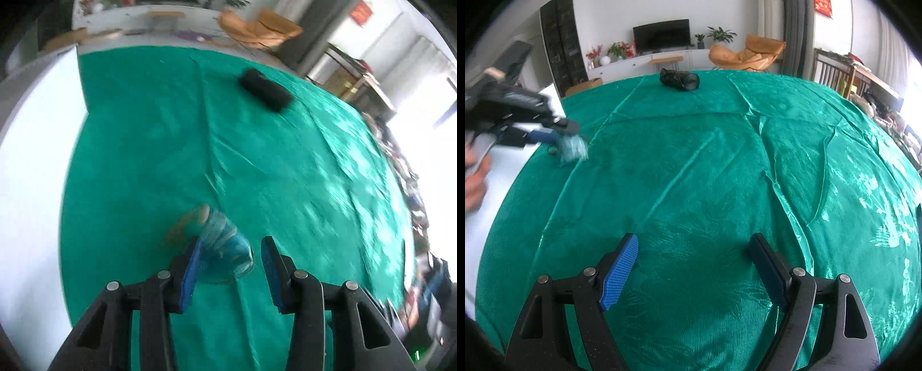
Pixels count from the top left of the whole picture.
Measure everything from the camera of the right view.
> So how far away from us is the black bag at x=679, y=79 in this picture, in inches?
approximately 12.2 inches
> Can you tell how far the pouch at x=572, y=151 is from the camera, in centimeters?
approximately 17.7 centimeters
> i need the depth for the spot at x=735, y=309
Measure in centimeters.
approximately 8.5 centimeters
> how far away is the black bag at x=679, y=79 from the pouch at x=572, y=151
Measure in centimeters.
approximately 25.1 centimeters
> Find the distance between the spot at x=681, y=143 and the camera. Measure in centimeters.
approximately 19.5 centimeters
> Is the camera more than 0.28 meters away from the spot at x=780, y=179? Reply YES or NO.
NO
